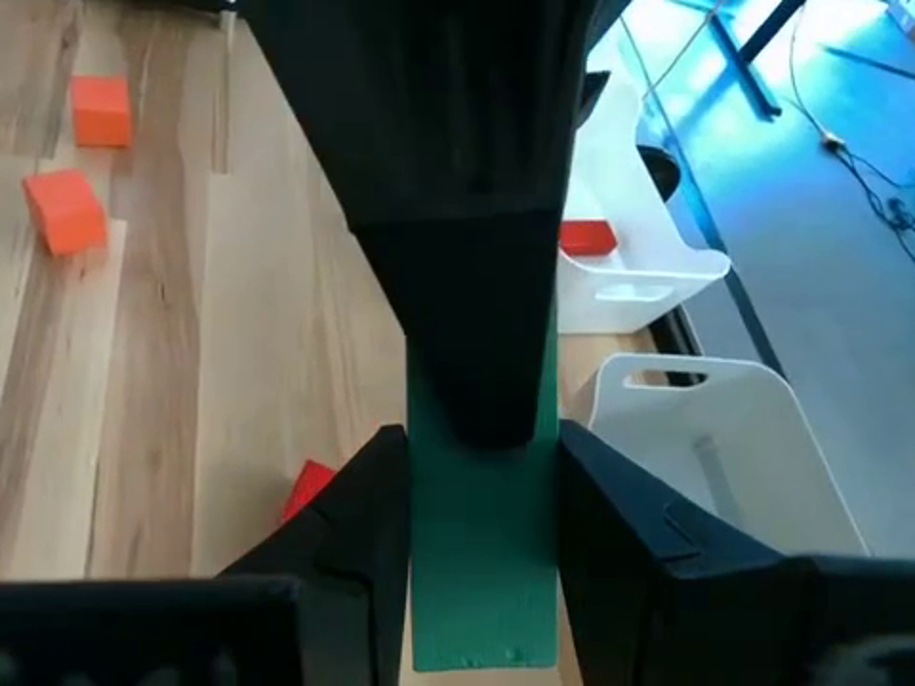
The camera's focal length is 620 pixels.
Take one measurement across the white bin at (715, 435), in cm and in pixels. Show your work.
True span ≈ 15.2 cm
Edge pixels: (613, 356), (849, 514)
Apparent span = √((849 − 613)² + (514 − 356)²) = 284 px
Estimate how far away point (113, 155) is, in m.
0.382
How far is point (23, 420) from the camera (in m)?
0.287
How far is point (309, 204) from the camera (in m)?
0.417
